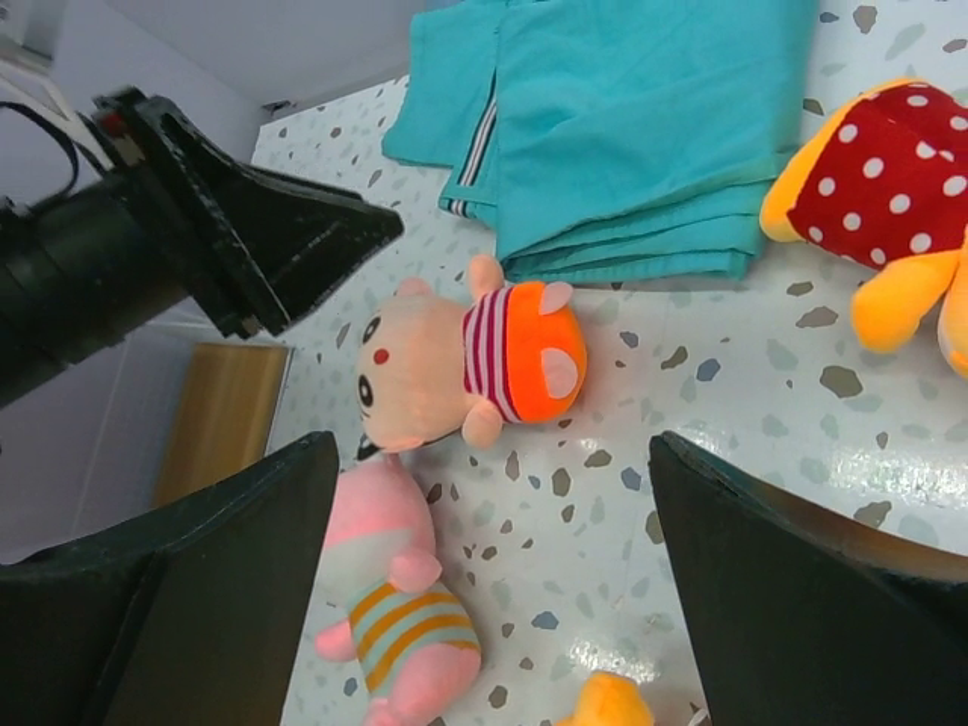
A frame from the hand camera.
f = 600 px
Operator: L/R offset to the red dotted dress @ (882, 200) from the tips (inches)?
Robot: 6.8 right
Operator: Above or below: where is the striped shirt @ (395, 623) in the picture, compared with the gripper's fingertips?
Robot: below
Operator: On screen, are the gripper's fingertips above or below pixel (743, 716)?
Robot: above
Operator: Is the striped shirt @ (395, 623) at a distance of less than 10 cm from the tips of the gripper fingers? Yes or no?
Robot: no
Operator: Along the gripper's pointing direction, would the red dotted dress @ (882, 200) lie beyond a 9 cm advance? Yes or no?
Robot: yes
